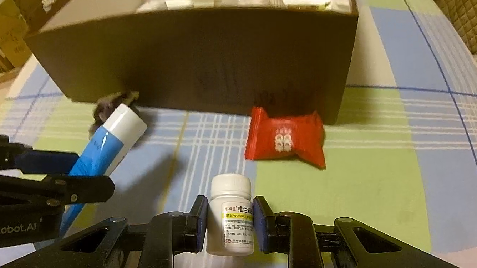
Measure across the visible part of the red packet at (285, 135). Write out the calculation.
Actual size ~ 6.4 cm
Endpoints: (249, 131), (322, 140)
Apparent size = sqrt((322 - 249)**2 + (140 - 131)**2) = 74 px
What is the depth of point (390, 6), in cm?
32.8
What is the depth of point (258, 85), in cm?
21.4
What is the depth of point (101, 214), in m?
0.222
